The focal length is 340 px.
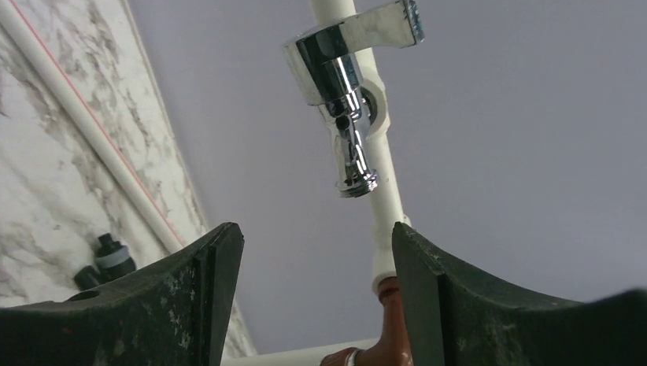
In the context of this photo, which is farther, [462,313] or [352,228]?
[352,228]

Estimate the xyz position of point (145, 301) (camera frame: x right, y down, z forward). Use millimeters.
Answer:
(-37, 25, 72)

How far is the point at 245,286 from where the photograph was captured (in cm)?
74.8

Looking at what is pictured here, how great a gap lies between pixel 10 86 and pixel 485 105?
0.652 meters

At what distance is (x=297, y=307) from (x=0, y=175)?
55.2 cm

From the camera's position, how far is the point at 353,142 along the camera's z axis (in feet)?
0.487

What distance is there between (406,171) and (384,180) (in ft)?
1.292

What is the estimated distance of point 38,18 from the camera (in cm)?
44.0

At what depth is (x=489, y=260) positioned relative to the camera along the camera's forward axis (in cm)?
64.7

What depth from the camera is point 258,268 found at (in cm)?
73.1

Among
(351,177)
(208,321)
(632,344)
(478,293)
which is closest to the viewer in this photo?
(632,344)

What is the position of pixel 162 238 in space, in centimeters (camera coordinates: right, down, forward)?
(-26.7, 9.3, 56.7)

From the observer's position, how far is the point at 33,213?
37.8 centimetres

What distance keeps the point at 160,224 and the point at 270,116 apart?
267 millimetres

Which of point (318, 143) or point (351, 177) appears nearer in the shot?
point (351, 177)

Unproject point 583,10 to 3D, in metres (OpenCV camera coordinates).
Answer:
(0.392, -0.260, 0.503)

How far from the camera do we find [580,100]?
1.763ft

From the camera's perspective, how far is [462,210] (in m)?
0.626

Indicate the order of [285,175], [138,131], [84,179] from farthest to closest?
[285,175], [138,131], [84,179]

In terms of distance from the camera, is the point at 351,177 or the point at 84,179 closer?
the point at 351,177

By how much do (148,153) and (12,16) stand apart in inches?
9.56

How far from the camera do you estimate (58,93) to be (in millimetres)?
432

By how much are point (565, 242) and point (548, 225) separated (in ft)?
0.153
